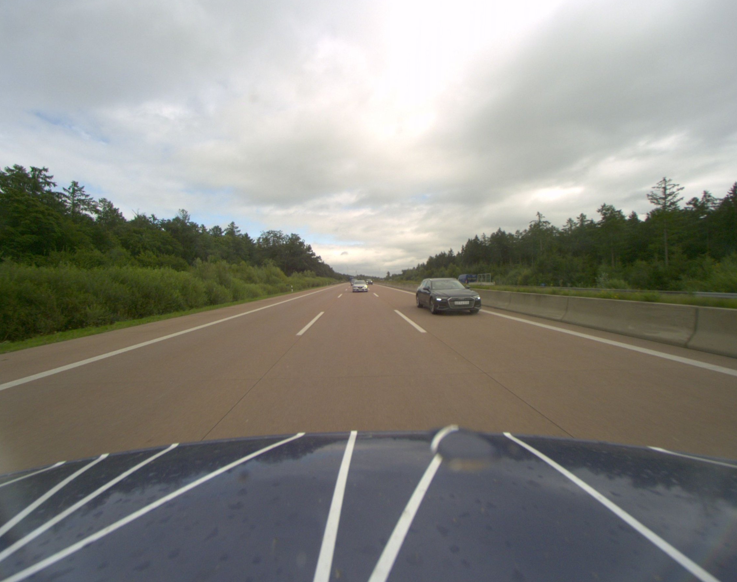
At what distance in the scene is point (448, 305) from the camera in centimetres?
1688

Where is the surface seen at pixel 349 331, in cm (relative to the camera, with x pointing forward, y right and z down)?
(939, -62, 127)

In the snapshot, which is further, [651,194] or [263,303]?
[651,194]

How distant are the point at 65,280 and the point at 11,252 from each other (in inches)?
2824

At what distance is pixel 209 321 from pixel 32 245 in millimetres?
75438

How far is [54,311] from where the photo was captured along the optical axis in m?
11.6

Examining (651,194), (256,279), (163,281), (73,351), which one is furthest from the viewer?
(651,194)

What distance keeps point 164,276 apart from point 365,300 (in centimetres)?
1436

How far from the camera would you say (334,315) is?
1367 centimetres

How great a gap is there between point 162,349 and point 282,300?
17.9 m

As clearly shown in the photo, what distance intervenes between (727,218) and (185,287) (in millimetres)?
122622

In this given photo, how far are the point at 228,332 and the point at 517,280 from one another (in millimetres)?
80538

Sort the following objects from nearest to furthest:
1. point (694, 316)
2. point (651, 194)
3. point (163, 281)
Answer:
1. point (694, 316)
2. point (163, 281)
3. point (651, 194)

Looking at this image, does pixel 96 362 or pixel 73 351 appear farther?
pixel 73 351

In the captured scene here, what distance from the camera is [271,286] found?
46.9 meters

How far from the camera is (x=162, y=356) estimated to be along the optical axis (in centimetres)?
676

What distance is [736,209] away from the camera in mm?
77506

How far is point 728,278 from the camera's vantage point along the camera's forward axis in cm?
3361

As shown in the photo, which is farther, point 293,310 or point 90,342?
point 293,310

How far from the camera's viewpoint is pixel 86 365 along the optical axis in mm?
6232

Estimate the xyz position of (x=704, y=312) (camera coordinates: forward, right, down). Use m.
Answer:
(6.15, 6.51, 0.41)

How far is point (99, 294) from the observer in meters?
14.4

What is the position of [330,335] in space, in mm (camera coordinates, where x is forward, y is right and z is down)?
(8927, -1151, 1333)
